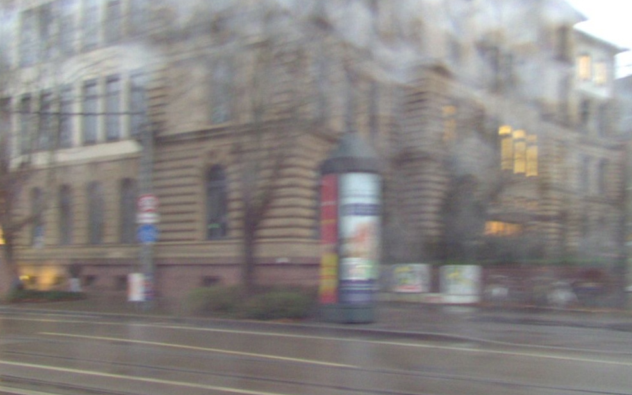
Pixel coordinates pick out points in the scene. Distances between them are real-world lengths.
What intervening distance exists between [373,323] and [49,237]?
21825 mm

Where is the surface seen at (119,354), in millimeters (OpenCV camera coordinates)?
(-3249, 2524, 10436)

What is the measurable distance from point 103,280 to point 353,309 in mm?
17256

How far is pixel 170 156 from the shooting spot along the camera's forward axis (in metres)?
28.2

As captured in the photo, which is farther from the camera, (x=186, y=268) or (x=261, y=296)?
(x=186, y=268)

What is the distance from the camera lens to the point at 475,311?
21119 millimetres

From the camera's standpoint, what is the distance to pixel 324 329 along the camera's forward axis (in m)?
16.1

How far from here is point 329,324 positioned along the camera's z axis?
16.6m

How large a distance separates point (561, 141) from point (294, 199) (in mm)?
27510

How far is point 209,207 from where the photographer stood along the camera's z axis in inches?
1089

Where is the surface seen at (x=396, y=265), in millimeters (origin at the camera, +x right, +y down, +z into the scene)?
(3177, 2598, 25048)

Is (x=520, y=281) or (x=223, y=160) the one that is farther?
(x=223, y=160)

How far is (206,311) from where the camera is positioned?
728 inches

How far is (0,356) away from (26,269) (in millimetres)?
25152

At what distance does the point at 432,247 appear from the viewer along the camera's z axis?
25820mm

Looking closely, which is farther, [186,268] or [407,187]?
[407,187]

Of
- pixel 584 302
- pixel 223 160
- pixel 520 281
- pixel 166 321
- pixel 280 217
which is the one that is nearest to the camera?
pixel 166 321

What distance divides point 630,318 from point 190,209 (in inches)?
683

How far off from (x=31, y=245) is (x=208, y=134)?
13.7 metres

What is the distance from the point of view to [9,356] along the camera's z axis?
1025cm

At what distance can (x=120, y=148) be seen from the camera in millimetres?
30395

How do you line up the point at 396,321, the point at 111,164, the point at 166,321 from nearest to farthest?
the point at 396,321
the point at 166,321
the point at 111,164

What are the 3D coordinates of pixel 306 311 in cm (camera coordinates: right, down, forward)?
(-27, 315, 1795)
